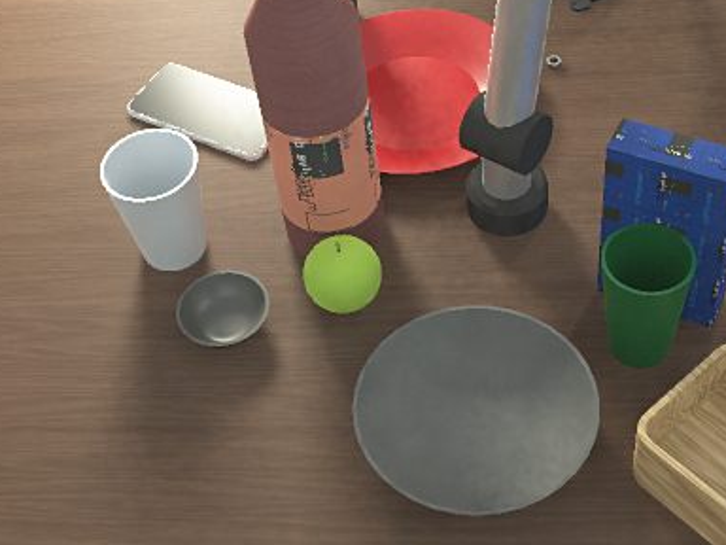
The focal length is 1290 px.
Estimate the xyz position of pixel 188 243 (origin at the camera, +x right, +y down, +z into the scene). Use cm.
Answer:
(-15.1, -2.5, 110.6)

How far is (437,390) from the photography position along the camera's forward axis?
1024 millimetres

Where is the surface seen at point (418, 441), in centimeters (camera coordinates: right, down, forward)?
(4.2, 12.9, 99.7)

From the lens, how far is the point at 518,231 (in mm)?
1110

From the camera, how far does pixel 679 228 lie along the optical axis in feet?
3.177

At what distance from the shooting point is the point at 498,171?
1.073m

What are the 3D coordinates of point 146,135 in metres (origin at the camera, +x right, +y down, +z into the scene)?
(-0.185, -0.117, 1.091)

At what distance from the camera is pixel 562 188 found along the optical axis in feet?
3.763

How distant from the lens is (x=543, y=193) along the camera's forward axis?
3.614ft

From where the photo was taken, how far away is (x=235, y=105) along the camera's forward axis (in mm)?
1242

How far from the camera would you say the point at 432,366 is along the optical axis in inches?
40.56

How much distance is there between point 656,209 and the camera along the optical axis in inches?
37.97
